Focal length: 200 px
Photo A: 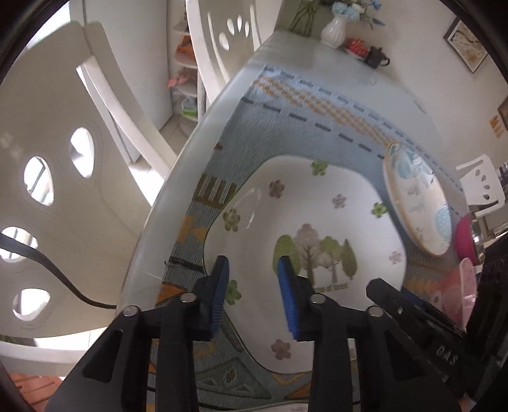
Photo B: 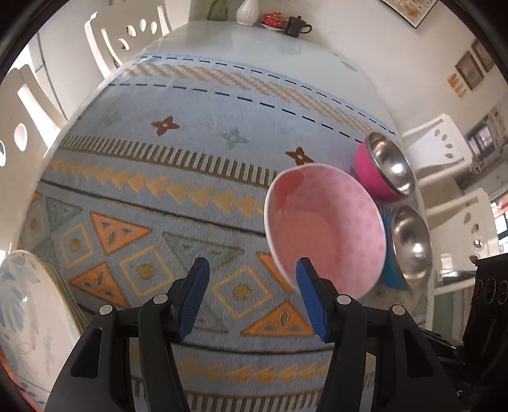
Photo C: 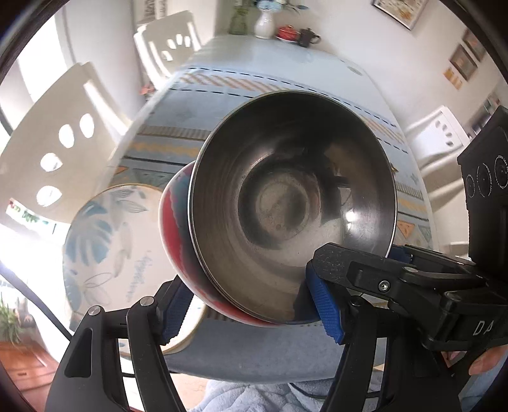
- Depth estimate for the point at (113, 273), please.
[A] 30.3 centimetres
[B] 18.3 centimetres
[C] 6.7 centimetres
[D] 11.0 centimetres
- [B] 18.3 centimetres
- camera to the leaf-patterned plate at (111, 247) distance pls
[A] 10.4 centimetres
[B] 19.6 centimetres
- [B] 19.6 centimetres
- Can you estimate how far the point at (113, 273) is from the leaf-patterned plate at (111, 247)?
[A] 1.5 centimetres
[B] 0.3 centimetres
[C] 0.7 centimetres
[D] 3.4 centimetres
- [D] 3.4 centimetres
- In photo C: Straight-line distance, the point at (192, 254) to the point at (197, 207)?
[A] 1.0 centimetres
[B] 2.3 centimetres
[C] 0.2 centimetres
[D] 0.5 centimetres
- [B] 2.3 centimetres
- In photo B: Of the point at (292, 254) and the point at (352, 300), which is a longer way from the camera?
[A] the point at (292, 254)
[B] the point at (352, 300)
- [A] the point at (292, 254)
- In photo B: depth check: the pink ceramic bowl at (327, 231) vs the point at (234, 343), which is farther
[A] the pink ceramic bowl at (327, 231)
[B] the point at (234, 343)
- [A] the pink ceramic bowl at (327, 231)
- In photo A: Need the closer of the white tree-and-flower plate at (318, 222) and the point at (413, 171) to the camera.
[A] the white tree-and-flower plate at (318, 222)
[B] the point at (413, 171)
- [A] the white tree-and-flower plate at (318, 222)
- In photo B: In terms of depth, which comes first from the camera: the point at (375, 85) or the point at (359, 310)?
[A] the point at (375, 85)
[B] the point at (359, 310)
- [B] the point at (359, 310)
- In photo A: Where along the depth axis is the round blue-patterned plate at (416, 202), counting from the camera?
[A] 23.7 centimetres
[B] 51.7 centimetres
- [A] 23.7 centimetres
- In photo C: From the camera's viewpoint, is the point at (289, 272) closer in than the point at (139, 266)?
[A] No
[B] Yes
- [B] Yes
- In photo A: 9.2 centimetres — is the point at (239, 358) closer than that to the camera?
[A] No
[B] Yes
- [A] No
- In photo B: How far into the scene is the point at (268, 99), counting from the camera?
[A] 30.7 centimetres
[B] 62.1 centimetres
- [A] 30.7 centimetres
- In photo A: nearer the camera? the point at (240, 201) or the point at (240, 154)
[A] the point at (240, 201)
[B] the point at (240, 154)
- [A] the point at (240, 201)
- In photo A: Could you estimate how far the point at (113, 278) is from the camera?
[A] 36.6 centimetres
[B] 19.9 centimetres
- [B] 19.9 centimetres
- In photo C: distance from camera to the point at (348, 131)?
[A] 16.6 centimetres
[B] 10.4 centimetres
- [B] 10.4 centimetres
